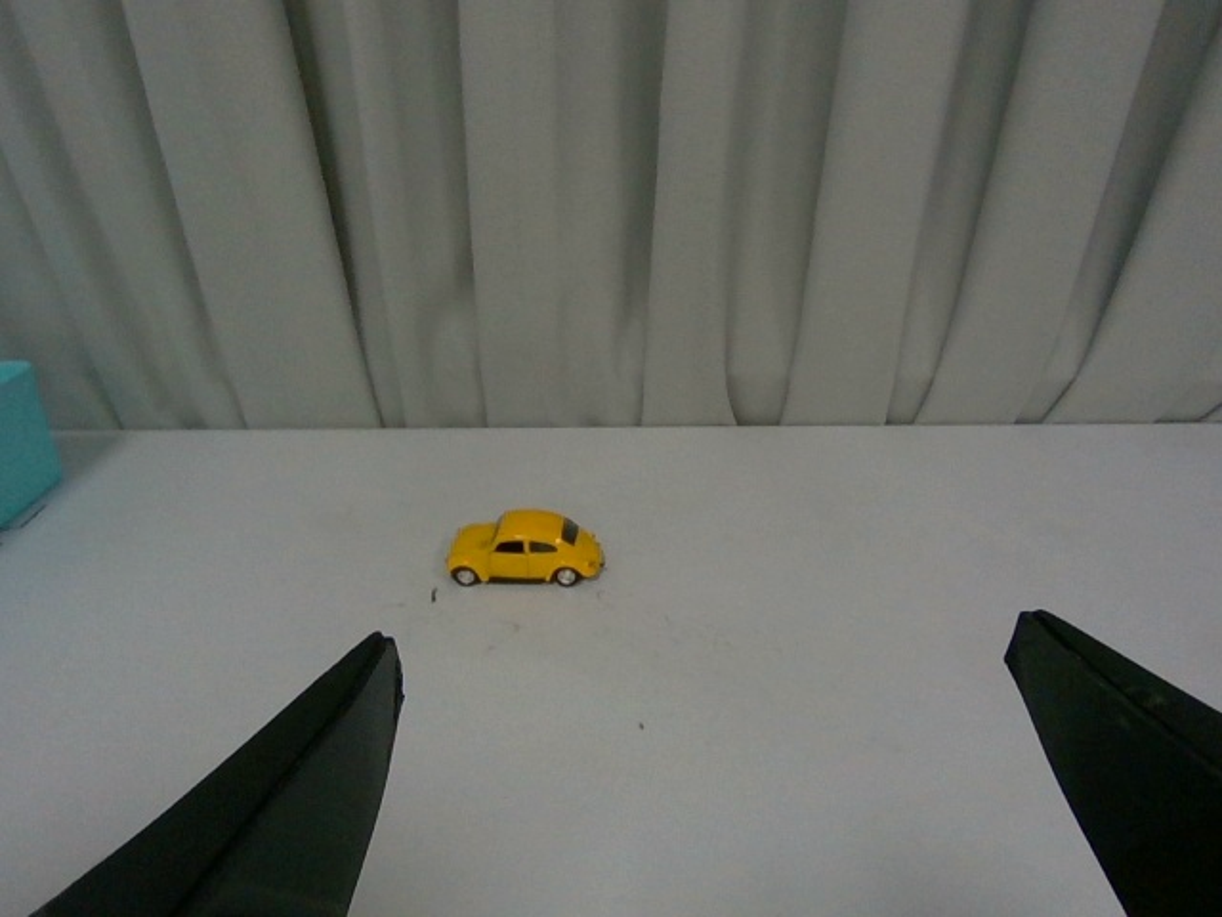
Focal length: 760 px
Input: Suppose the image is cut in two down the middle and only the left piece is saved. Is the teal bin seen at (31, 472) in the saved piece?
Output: yes
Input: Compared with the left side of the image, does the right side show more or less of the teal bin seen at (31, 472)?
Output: less
